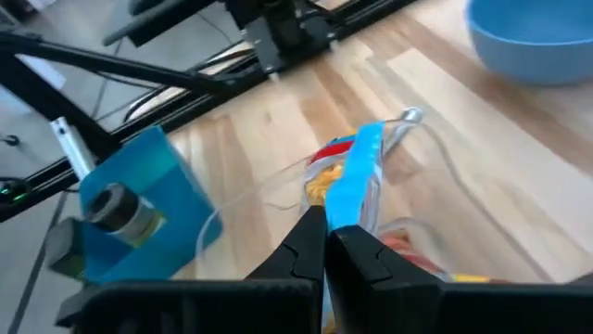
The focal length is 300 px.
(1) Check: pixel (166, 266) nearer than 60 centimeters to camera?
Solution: yes
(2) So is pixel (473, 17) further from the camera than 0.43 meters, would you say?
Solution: no
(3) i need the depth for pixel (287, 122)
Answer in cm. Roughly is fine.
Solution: about 42 centimeters
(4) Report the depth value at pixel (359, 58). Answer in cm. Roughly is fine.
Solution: about 44 centimeters
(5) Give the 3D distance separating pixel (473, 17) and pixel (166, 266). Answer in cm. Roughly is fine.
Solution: about 40 centimeters
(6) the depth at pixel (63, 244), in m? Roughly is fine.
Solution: about 0.30 meters
